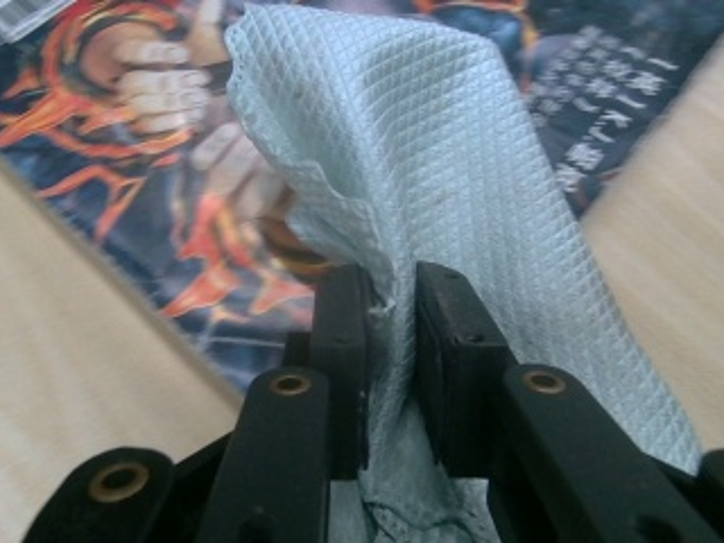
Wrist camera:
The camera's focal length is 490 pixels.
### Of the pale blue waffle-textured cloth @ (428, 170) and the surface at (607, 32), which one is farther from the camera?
the surface at (607, 32)

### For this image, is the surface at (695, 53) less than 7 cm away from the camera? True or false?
false

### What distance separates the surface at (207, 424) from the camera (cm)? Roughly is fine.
11 cm

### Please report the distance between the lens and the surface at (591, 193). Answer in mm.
136 mm

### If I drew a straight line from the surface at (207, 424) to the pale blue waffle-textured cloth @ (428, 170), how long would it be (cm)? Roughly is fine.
8 cm

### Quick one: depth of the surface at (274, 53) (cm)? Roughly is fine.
9 cm

